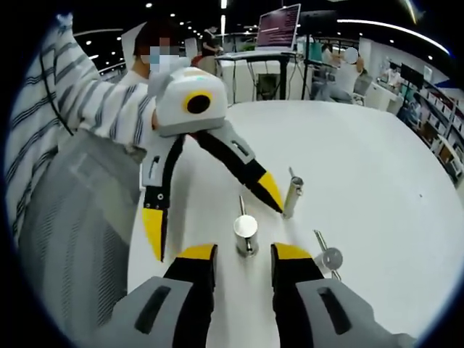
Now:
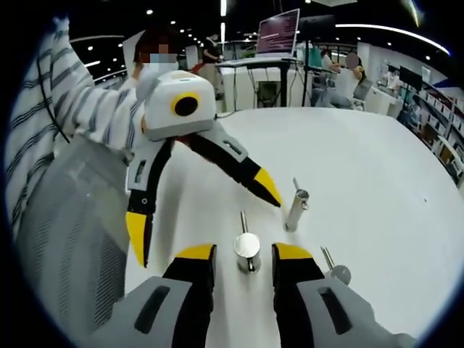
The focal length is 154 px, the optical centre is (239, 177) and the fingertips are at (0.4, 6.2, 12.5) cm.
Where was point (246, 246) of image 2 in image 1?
[245, 227]
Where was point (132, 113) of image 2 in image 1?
[141, 109]
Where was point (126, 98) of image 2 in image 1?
[134, 94]
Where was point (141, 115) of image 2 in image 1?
[152, 111]
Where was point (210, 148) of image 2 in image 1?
[219, 147]
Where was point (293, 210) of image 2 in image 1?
[289, 198]
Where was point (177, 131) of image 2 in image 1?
[189, 128]
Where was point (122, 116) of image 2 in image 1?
[130, 111]
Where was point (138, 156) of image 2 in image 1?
[151, 153]
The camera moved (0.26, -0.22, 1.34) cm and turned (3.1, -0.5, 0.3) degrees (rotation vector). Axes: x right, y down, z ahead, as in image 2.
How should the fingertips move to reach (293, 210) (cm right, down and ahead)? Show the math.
Match in image 1: (289, 198)
Lens distortion: small
With the camera's turn undone = (289, 198) rotated by (-3.1, 0.5, -0.3) degrees = (291, 206)
Disparity in y = 206 - 210 = -4 px, too small to triangulate
Depth ≈ 14.4 cm
Right of the camera ≈ 5.4 cm
Down from the camera ≈ 3.3 cm
From the fingertips = (right, down, depth) - fingertips = (5.4, 3.3, 14.4) - (0.4, 6.2, 12.5) = (5.0, -2.9, 1.9) cm
Is that point where the fingertips would close? no
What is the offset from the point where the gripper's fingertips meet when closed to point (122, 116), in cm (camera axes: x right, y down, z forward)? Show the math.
Match in image 1: (130, 111)
Lens distortion: large, but it mostly cancels out here
With the camera's turn undone = (130, 111) rotated by (-3.1, 0.5, -0.3) degrees = (134, 122)
Disparity in x = 134 - 122 = 12 px
Pixels from centre = 134 - 239 = -105 px
Depth = (focal length × move right - pixels from centre × move ahead) / disparity = (154 × 0.26 - (-105) × 1.34) / 12 = (40.04 - (-140.7)) / 12 = 180.74 / 12 = 15.1 cm
Right of the camera ≈ -15.7 cm
Down from the camera ≈ -8.2 cm
From the fingertips = (right, down, depth) - fingertips = (-15.7, -8.2, 15.1) - (0.4, 6.2, 12.5) = (-16.1, -14.4, 2.6) cm
Is that point where the fingertips would close? no
